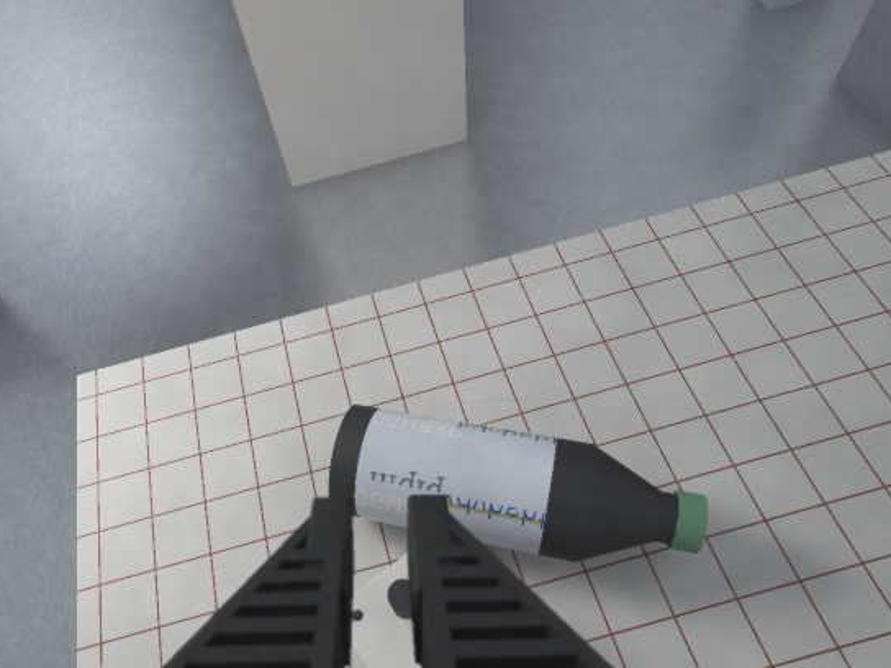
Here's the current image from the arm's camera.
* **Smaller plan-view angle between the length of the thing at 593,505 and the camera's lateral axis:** 12°
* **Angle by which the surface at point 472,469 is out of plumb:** 80°
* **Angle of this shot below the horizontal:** 55°
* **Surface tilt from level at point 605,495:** 28°
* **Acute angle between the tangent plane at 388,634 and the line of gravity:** 90°
